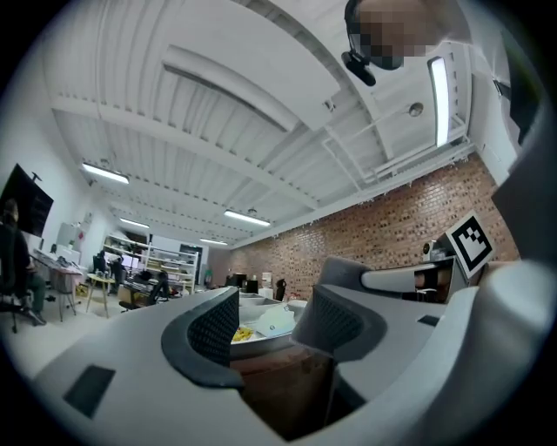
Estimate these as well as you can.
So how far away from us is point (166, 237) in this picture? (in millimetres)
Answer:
It's about 4441 millimetres away.
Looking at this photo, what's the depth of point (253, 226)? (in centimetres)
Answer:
Roughly 485.1 centimetres.
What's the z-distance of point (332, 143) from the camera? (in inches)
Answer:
Approximately 69.0 inches.
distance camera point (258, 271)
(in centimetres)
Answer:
Point (258, 271) sits about 453.5 centimetres away.
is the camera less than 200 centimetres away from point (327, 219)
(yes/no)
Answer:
no
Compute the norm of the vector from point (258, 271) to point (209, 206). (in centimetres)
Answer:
That's roughly 278.7 centimetres.
